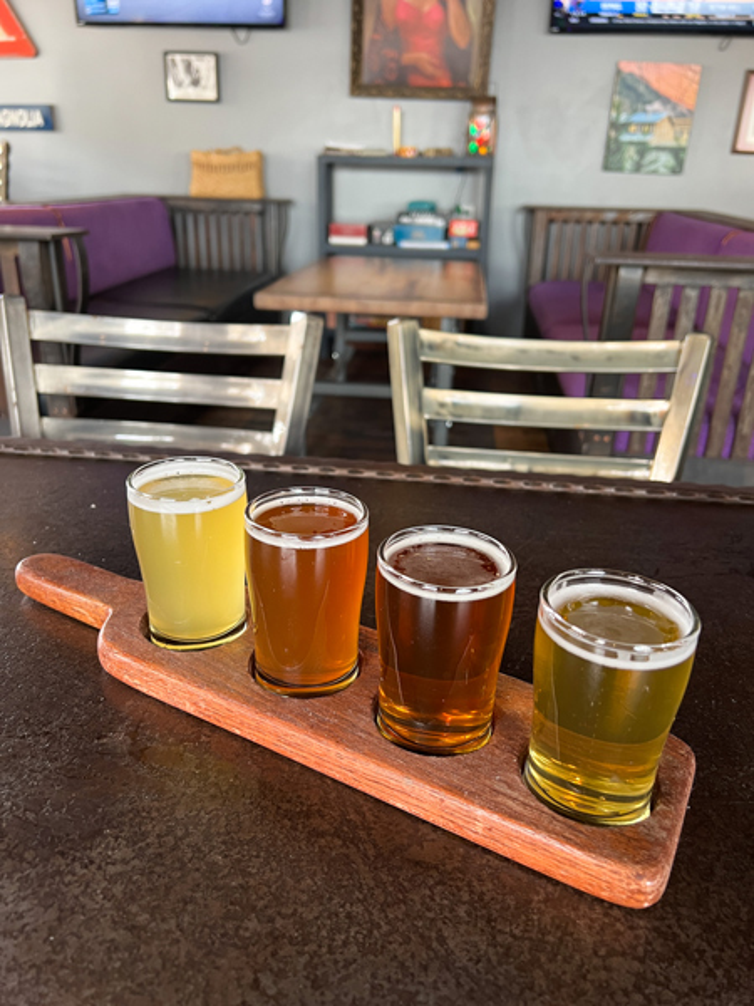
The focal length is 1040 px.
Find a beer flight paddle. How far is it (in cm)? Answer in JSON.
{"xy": [369, 757], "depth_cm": 49.7}
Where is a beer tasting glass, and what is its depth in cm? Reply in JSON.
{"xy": [605, 691], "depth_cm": 45.7}
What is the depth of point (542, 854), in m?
0.46
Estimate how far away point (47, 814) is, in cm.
48.2
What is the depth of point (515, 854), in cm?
47.0
